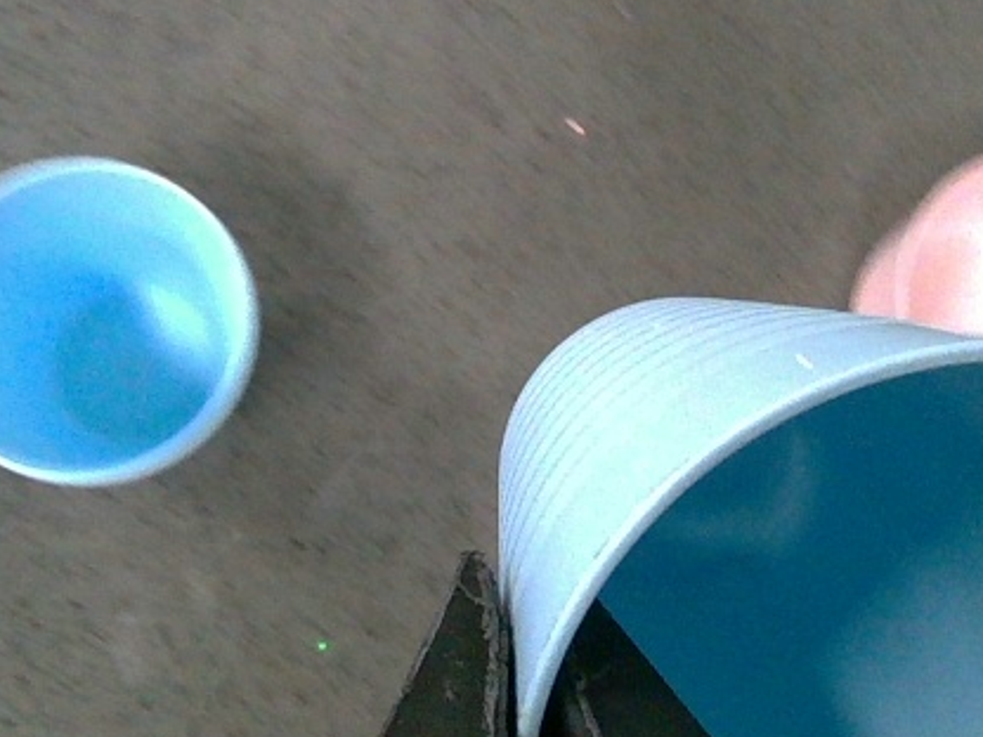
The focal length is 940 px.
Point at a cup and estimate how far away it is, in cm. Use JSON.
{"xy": [83, 305], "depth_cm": 29.2}
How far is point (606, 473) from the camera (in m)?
0.087
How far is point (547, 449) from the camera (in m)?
0.111
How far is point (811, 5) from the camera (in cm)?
36.8
